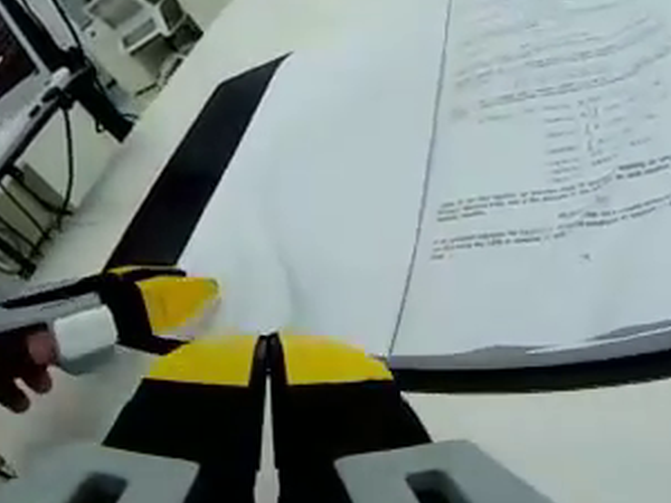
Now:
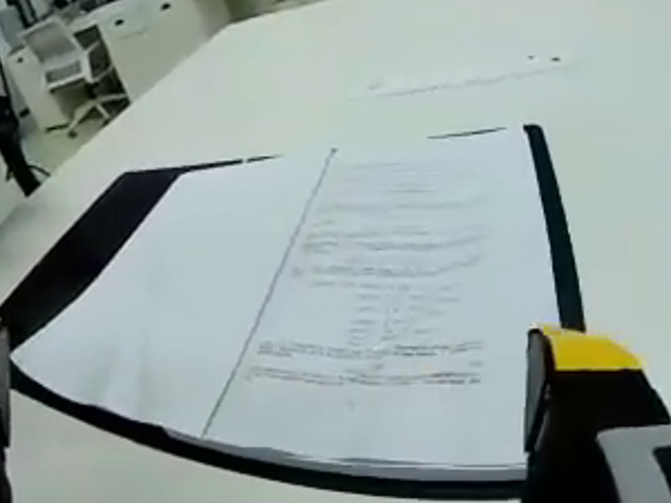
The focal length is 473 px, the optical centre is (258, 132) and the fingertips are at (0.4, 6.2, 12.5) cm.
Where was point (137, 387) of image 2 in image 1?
[287, 307]
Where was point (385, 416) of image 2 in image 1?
[637, 261]
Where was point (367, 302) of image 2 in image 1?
[558, 126]
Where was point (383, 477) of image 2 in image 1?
[663, 348]
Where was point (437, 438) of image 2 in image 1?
out of view
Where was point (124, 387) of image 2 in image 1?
[270, 311]
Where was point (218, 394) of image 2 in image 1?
[400, 289]
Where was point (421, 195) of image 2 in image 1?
[572, 1]
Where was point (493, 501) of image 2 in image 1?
out of view
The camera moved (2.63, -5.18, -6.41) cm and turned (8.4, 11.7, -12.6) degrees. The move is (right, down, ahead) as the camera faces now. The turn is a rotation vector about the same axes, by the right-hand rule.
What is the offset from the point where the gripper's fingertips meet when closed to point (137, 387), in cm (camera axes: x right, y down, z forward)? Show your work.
In image 1: (287, 307)
Lens distortion: too large to triangulate
Depth ≈ 26.2 cm
Right of the camera ≈ -7.7 cm
Down from the camera ≈ 16.3 cm
Offset = (right, down, depth) - fingertips = (-7.7, 16.3, 26.2) - (0.4, 6.2, 12.5) = (-8.1, 10.1, 13.7) cm
Between the fingers? no
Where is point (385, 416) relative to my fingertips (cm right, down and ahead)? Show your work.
In image 1: (637, 261)
Lens distortion: too large to triangulate
Depth ≈ 19.4 cm
Right of the camera ≈ 6.2 cm
Down from the camera ≈ 13.9 cm
Offset = (right, down, depth) - fingertips = (6.2, 13.9, 19.4) - (0.4, 6.2, 12.5) = (5.8, 7.7, 6.9) cm
Between the fingers? no
